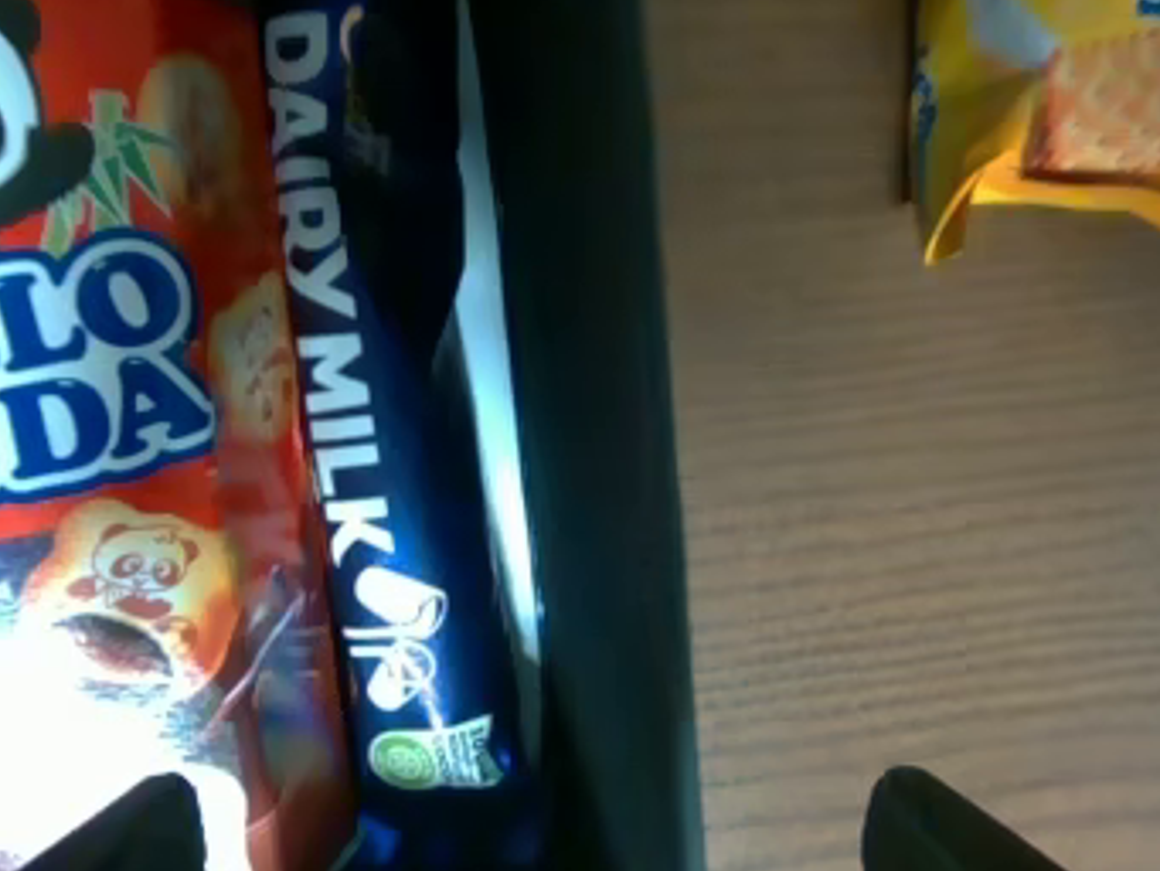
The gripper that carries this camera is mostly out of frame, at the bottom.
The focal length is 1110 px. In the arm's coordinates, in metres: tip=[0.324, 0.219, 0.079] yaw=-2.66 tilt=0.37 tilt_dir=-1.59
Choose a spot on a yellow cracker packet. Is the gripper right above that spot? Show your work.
Yellow cracker packet: pixel (1080, 1)
Spot straight below the gripper: (442, 662)
Error right in the image ≈ 0.093 m
Error up in the image ≈ 0.094 m
Image right, in the arm's axes = (cos(yaw), sin(yaw)) = (cos(-2.66), sin(-2.66)) = (-0.886, -0.463)
Image up, in the arm's axes = (-sin(yaw), cos(yaw)) = (0.463, -0.886)
Move = error right * image right + error up * image up = 0.093 * (-0.886, -0.463) + 0.094 * (0.463, -0.886) = (-0.039, -0.126) m
New position = tip + move = (0.324, 0.219) + (-0.039, -0.126) = (0.285, 0.093) m
Distance to move = sqrt((-0.039)^2 + (-0.126)^2) = 0.132 m
Lined up (within 0.02 m)? 0.132 >= 0.02, so no
